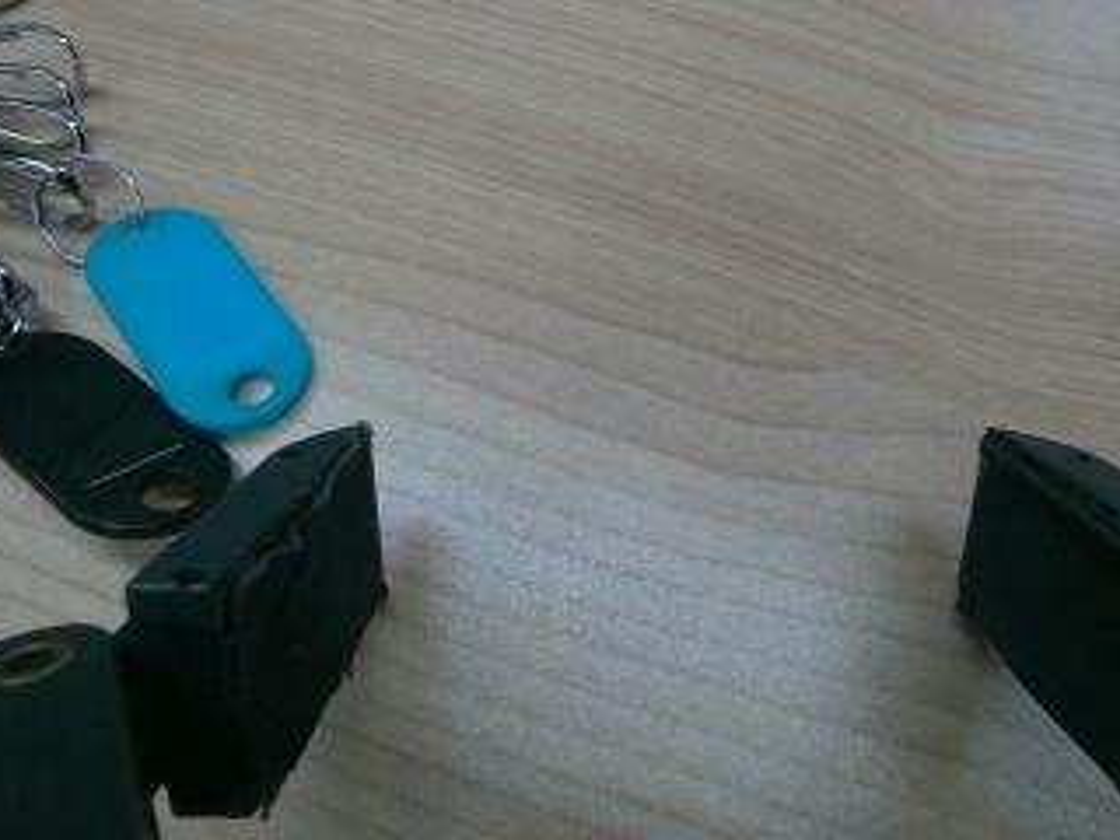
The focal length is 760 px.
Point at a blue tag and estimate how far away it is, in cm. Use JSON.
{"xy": [194, 320], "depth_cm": 11.9}
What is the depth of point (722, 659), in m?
0.101
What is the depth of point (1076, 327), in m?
0.125
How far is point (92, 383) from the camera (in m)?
0.115
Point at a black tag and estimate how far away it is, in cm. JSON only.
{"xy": [75, 428], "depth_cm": 11.0}
